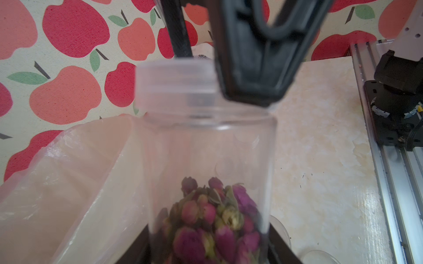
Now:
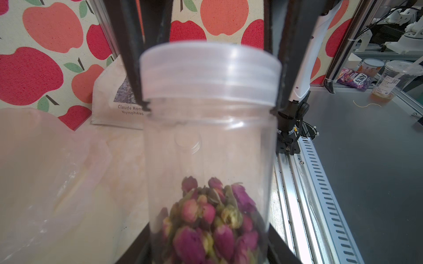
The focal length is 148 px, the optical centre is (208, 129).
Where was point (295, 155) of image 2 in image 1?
[417, 149]
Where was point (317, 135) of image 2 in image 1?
out of view
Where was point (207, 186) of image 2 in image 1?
moved
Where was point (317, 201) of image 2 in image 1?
out of view
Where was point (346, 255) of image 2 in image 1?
out of view
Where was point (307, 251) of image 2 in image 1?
out of view
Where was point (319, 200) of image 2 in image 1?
out of view
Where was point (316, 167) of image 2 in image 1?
out of view
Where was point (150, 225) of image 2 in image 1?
on the gripper
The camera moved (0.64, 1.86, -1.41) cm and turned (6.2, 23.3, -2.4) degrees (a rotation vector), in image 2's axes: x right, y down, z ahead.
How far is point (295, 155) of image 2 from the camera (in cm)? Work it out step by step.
Same point in image 1: (417, 149)
Lens distortion: small
With the camera's turn undone = (417, 149) rotated by (-6.2, -23.3, 2.4) degrees = (299, 162)
Shift in y = 162 - 155 = 7 px, too small to triangulate
Depth ~ 44.0 cm
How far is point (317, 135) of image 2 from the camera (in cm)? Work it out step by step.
Same point in image 1: out of view, so can't triangulate
Depth ~ 49.0 cm
